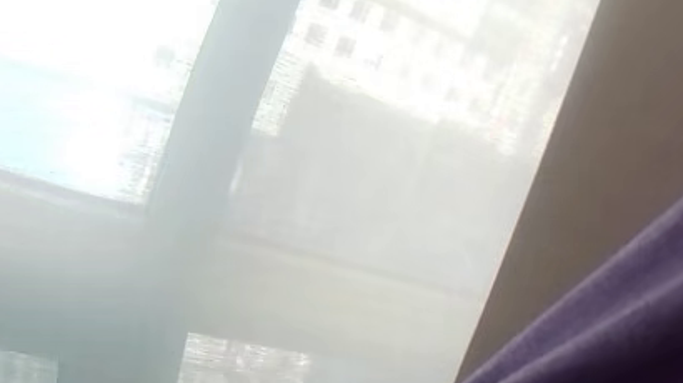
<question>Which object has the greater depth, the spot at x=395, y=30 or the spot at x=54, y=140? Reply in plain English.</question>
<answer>That's the spot at x=395, y=30.</answer>
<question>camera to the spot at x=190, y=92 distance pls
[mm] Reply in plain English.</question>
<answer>I'd estimate 403 mm.</answer>
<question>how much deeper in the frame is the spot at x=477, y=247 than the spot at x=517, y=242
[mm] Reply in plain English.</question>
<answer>Approximately 165 mm.</answer>
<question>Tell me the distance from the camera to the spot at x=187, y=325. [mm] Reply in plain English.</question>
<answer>Maybe 428 mm.</answer>
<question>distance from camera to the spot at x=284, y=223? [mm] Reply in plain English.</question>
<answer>The camera is 439 mm from the spot at x=284, y=223.</answer>
